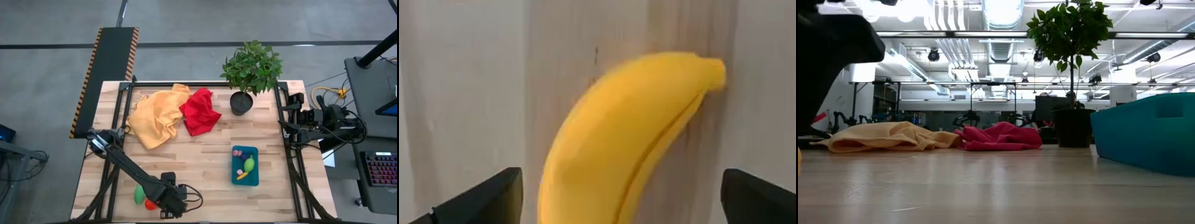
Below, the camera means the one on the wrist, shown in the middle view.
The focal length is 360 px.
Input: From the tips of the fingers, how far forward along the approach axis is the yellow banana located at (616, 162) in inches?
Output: 0.7 inches
